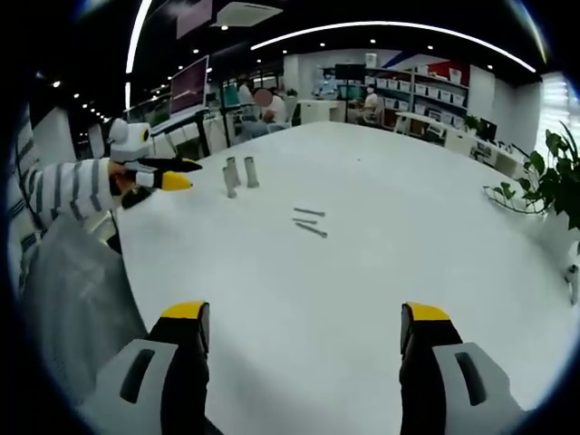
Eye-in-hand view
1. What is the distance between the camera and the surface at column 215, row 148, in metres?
1.91 m, roughly.
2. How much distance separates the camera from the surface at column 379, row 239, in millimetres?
About 260 mm.
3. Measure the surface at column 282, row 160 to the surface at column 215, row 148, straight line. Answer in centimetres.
Close to 177 cm.
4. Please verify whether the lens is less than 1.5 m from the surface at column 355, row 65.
no
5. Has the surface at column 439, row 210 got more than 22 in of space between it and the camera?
no
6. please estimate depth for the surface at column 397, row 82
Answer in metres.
I'd say 3.50 m.
